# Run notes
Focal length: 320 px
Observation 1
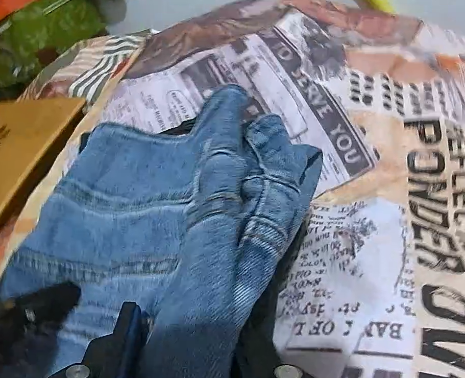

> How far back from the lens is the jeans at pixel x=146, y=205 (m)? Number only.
0.162
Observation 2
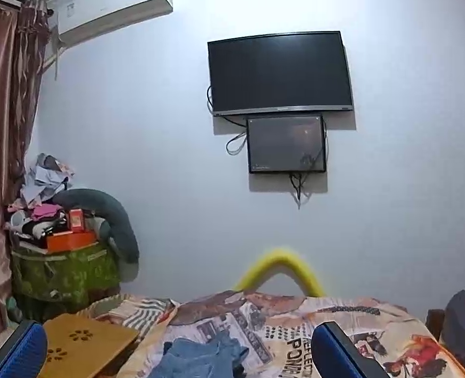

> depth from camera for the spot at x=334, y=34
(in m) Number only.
1.509
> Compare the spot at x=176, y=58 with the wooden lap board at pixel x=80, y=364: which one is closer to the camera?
wooden lap board at pixel x=80, y=364
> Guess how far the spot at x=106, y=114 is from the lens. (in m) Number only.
1.894
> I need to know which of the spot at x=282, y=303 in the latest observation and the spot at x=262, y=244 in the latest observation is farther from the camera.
spot at x=262, y=244 in the latest observation
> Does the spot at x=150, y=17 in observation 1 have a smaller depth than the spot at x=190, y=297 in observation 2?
Yes.
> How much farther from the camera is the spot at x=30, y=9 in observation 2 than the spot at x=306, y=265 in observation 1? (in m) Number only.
1.554
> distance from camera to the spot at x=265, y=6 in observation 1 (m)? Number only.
0.408
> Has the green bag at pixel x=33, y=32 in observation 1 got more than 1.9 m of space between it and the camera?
No.
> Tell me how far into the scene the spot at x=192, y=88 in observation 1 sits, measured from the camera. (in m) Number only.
0.381
